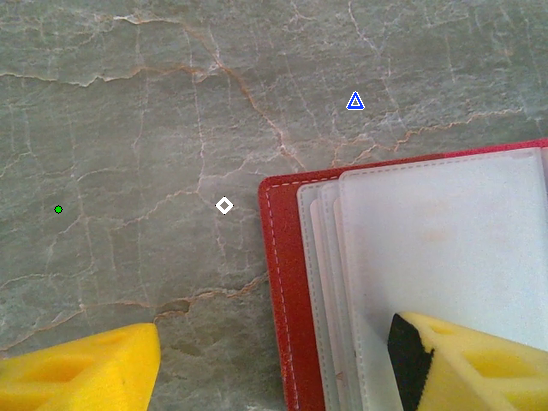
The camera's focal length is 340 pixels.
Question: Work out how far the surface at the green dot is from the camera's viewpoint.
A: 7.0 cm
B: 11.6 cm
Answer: B

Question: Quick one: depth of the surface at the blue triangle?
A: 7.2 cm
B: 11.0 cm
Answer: B

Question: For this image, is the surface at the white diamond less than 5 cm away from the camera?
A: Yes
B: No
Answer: B

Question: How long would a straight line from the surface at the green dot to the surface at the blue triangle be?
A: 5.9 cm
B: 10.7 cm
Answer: B

